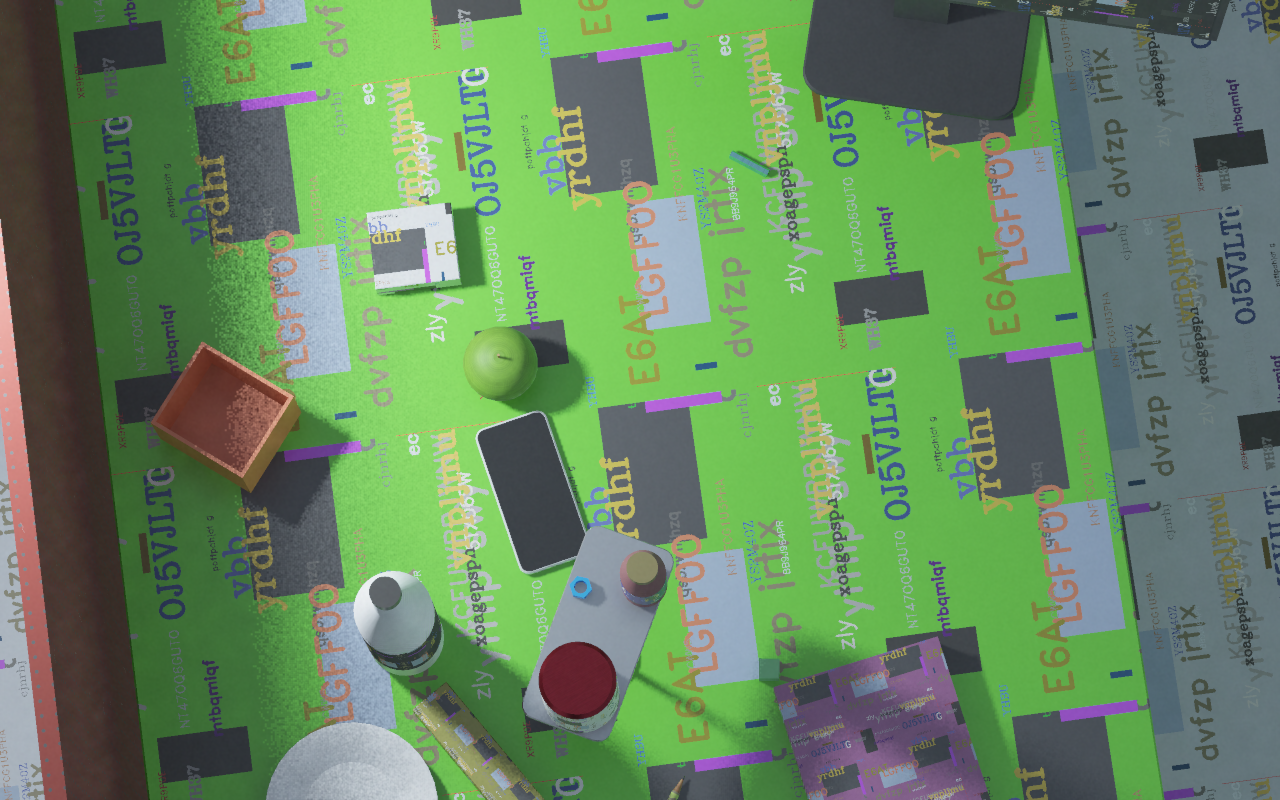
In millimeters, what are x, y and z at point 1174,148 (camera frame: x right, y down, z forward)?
(635, -299, 6331)

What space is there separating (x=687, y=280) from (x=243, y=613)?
0.557 meters

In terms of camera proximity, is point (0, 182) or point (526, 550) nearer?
point (0, 182)

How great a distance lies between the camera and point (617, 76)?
5402 millimetres

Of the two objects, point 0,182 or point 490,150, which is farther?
point 490,150

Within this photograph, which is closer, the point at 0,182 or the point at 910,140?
the point at 0,182

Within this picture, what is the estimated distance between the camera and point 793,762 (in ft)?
17.281

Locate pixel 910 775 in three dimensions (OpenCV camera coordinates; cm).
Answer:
(26.6, 36.9, 523.7)

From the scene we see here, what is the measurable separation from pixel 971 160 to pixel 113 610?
995 mm

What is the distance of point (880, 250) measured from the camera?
17.593 ft

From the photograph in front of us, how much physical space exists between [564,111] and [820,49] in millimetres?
267

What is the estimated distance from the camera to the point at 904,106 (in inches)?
211.86

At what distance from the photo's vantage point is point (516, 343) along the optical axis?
208.21 inches

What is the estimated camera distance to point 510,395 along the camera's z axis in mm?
5298

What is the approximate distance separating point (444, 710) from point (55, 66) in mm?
886

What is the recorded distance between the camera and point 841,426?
17.485ft

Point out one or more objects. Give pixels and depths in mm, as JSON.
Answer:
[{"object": "bottle", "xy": [399, 623], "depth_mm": 5074}, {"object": "phone", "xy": [532, 491], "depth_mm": 5316}]

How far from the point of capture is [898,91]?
5.382 m
